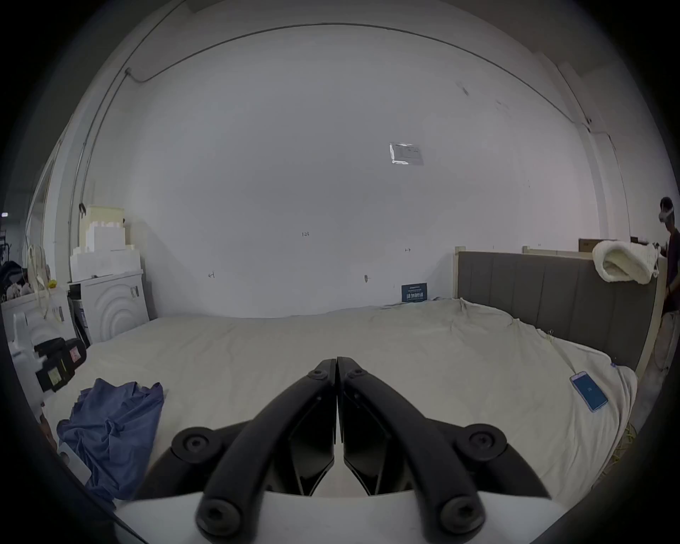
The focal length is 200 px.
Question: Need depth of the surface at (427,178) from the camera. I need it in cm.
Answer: roughly 114.0 cm

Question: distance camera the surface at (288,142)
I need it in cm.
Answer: roughly 105.5 cm

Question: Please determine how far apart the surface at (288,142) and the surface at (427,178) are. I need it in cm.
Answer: roughly 91.2 cm

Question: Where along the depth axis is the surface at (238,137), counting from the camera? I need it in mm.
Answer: roughly 1017 mm

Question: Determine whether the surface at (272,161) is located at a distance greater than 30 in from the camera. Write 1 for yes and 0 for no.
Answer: 1

